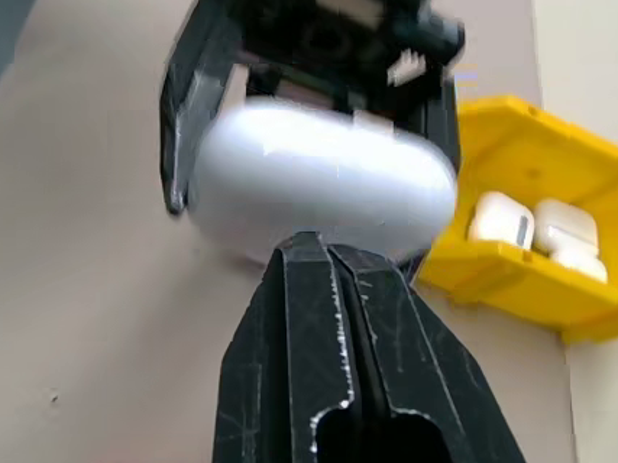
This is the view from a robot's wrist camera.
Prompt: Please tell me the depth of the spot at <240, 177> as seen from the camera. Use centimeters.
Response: 11.3 centimeters

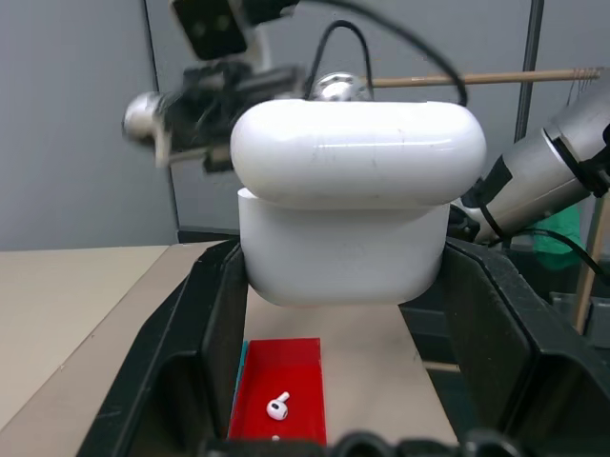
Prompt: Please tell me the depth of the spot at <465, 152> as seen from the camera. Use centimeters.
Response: 7.2 centimeters

